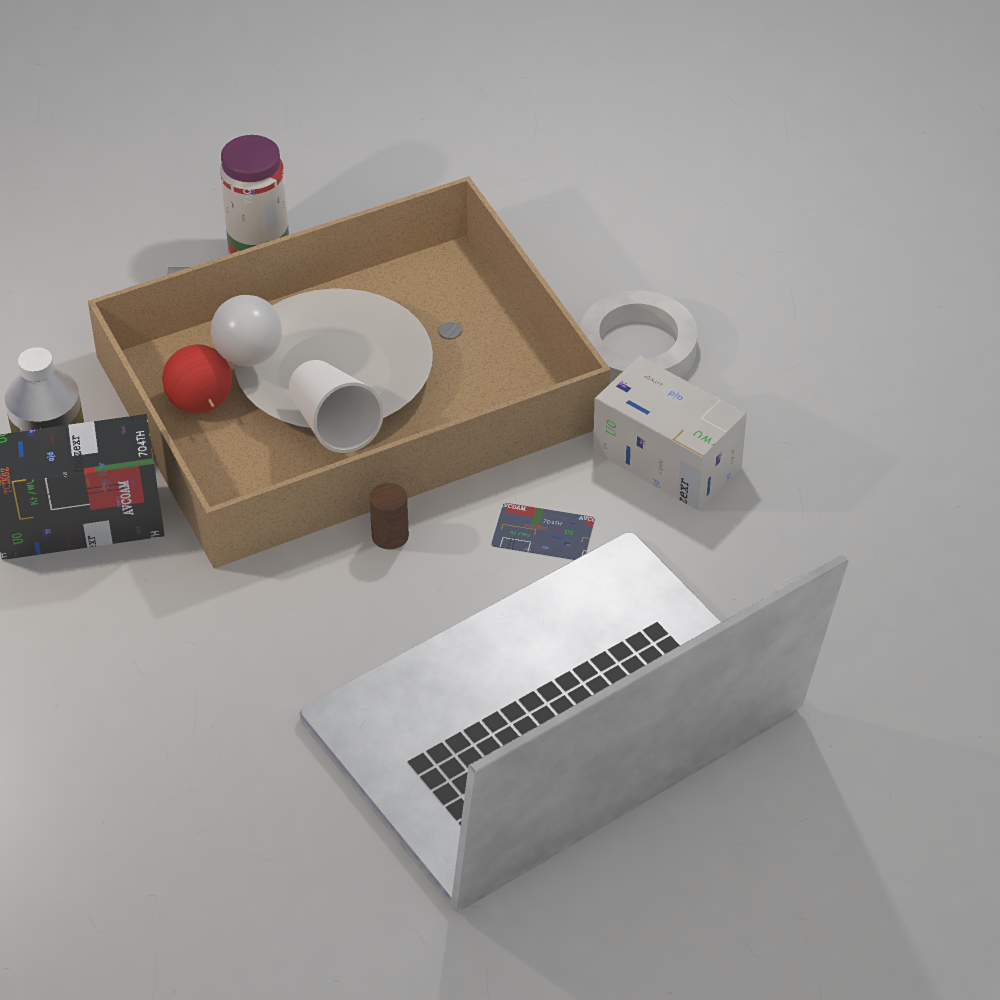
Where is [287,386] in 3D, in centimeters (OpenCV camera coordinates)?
(-20.2, -10.8, 255.3)

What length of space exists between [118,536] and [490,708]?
0.39m

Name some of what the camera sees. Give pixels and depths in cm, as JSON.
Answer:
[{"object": "coin", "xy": [450, 330], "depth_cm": 260.6}, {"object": "cup", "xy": [336, 406], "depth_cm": 250.6}]

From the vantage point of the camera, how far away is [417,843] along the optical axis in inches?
86.42

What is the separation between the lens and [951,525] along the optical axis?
2.44 meters

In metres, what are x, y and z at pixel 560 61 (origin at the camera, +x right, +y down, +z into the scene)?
(0.065, -0.472, 2.889)

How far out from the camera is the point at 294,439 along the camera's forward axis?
2.51 m

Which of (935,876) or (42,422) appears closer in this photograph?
(935,876)

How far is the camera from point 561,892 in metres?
2.18

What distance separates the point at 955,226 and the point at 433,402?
579 mm

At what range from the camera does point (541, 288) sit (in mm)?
2553

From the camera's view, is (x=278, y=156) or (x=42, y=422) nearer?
(x=42, y=422)

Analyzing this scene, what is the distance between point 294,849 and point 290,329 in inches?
23.54

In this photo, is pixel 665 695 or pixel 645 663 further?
pixel 645 663

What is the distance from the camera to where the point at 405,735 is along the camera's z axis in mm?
2269

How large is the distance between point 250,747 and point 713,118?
3.051 feet

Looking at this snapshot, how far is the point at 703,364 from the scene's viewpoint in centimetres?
258.0

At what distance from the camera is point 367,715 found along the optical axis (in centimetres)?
228.3
